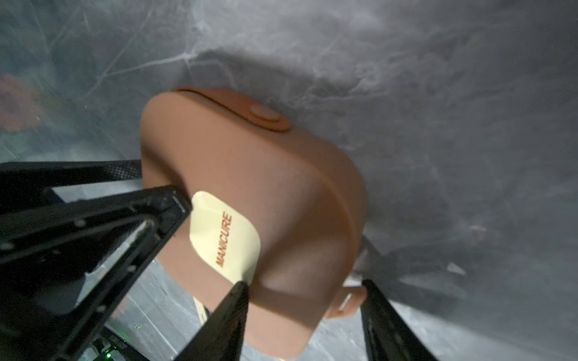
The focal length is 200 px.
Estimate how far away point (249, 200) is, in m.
0.075
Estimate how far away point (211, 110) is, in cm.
7.3
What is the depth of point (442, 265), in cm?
8.1
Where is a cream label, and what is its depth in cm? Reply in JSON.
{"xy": [225, 230], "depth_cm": 8.7}
